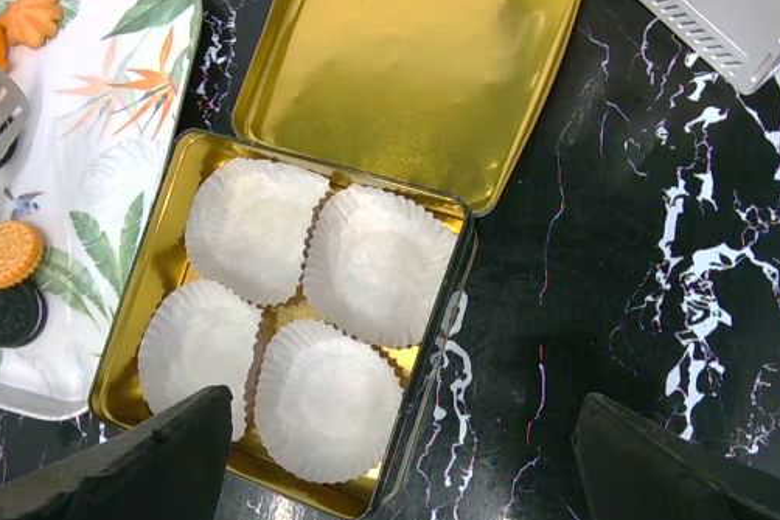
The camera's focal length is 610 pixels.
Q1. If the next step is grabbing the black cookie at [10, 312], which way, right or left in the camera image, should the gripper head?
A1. left

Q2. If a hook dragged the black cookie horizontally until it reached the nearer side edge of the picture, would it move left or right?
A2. left

